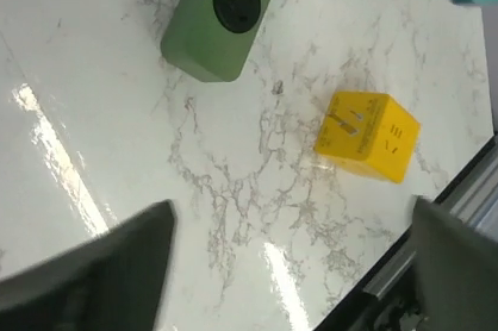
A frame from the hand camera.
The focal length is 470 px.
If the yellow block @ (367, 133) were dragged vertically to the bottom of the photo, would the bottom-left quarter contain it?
no
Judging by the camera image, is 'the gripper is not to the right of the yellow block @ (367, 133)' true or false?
true
